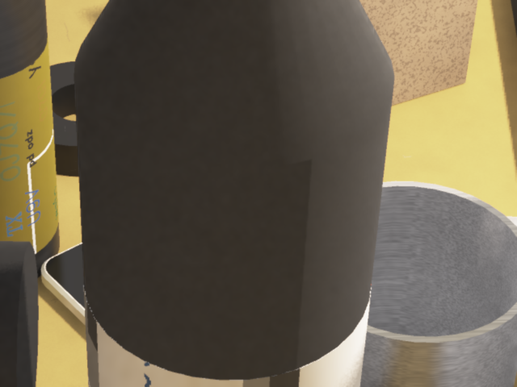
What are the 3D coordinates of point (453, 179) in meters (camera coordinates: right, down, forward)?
(0.096, -0.007, 0.764)

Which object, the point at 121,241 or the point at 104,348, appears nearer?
the point at 121,241

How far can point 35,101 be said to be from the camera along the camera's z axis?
641mm

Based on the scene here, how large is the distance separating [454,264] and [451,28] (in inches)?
8.06

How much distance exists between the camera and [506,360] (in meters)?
0.570

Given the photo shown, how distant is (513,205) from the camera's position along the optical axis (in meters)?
0.750

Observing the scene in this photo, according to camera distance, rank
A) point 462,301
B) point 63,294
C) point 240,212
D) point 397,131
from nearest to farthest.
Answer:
point 240,212 < point 462,301 < point 63,294 < point 397,131

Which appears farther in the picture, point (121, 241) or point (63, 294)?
point (63, 294)

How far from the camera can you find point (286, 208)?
15.91 inches

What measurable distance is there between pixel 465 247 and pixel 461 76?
0.221 m

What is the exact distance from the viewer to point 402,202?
0.615 metres

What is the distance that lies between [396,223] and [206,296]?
0.697 feet

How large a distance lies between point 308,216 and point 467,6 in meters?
0.408

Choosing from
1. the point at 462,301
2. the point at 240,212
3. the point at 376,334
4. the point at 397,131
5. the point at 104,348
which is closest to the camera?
the point at 240,212

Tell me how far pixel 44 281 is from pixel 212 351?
0.881ft

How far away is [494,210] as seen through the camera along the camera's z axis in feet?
1.967

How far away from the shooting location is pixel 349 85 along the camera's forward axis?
40.2cm

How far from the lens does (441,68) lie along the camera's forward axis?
2.659ft

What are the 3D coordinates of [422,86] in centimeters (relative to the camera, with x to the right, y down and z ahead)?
(8.6, -5.6, 81.2)

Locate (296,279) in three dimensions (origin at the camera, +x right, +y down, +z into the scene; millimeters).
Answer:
(10, 23, 422)

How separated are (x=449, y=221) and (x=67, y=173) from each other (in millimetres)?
219

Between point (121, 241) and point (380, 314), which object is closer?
point (121, 241)

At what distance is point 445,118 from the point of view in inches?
31.61
